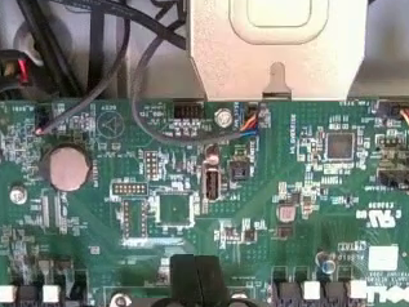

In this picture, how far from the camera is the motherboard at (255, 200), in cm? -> 24 centimeters
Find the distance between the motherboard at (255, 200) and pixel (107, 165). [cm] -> 7 centimeters
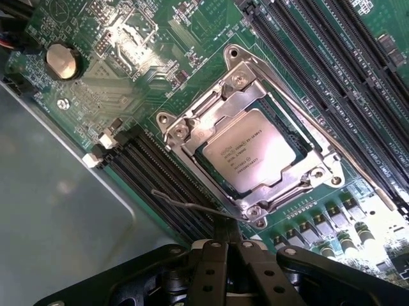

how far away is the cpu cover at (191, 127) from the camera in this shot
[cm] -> 15 centimeters
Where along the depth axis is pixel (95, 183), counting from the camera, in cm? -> 17 centimeters
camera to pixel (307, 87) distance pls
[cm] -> 13 centimeters
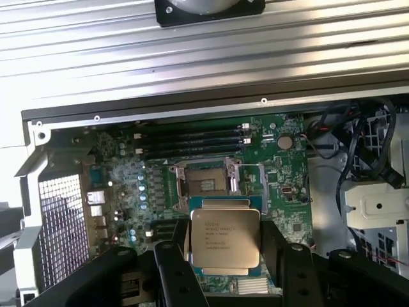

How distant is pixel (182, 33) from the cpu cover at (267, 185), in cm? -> 25 centimeters
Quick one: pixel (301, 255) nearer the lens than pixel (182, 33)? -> yes
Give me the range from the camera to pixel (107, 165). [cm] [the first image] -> 23 centimeters
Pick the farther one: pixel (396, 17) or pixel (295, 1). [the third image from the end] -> pixel (396, 17)
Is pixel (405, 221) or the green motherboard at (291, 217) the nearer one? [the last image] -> pixel (405, 221)
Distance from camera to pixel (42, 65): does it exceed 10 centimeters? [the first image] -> yes
